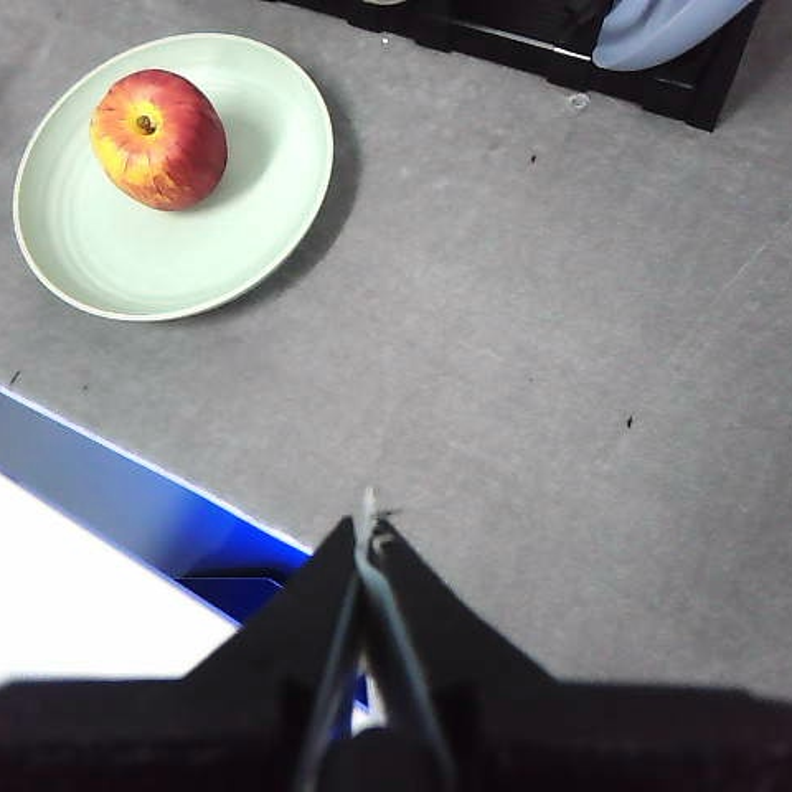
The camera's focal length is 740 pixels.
Question: Which way should the wrist camera pan, right or left, to push the apple at 159,139 out of the image soonest?
Answer: right

Question: Shooting from very close at one fixed distance, which of the green plate at 240,183 or the apple at 159,139 would need fewer photos stitched together to cover all of it?
Answer: the apple

Question: If a hook dragged the apple at 159,139 horizontally until it reached the nearer side edge of the picture, would it move left or right?
Answer: left

Question: With only a small cloth at hand, which would be easier to cover completely, the green plate at 240,183 or the apple at 159,139?
Answer: the apple

